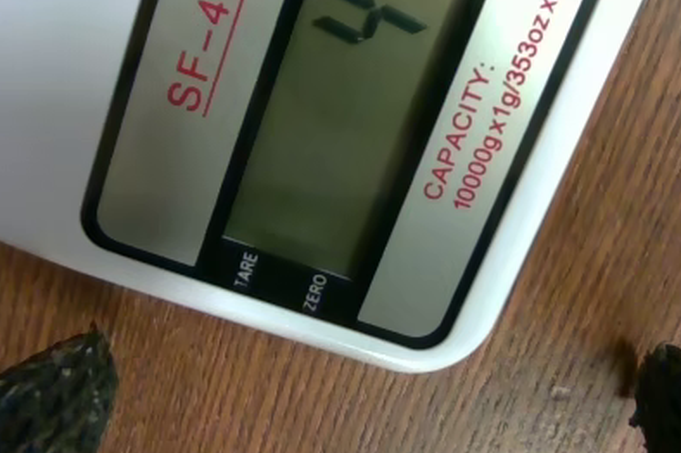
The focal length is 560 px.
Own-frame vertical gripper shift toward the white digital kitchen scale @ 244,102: Up
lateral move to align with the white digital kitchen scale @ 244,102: 18mm to the left
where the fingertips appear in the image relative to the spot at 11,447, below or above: Above
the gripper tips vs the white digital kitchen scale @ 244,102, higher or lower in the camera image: Lower
